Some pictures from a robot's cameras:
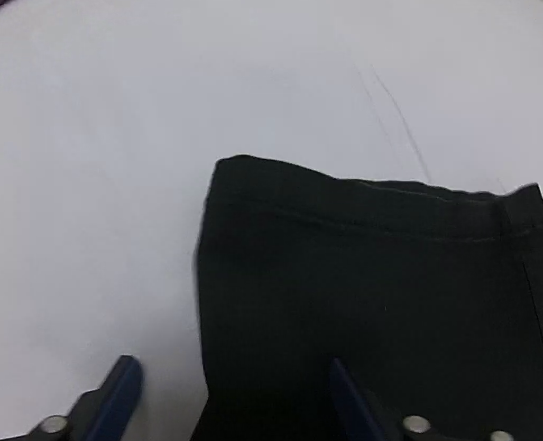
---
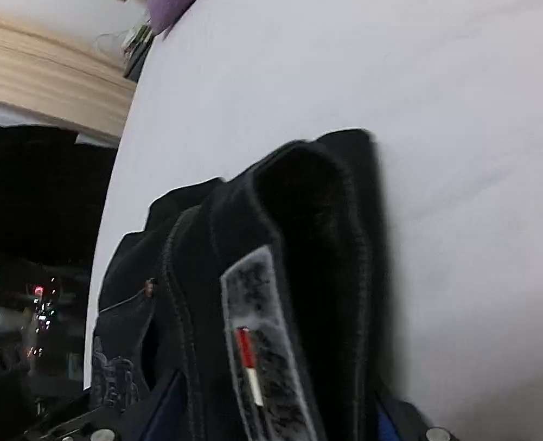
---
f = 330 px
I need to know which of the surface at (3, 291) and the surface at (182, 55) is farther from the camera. surface at (3, 291)
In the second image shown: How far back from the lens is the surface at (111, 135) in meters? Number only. 1.514
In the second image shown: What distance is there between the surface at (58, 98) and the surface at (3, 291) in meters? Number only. 1.407
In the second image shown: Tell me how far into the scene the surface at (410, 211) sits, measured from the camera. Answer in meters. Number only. 0.101
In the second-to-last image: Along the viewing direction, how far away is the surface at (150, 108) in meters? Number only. 0.187
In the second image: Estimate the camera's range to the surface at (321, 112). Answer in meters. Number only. 0.153
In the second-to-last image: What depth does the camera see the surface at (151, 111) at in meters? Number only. 0.186
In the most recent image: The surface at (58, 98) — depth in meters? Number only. 1.374
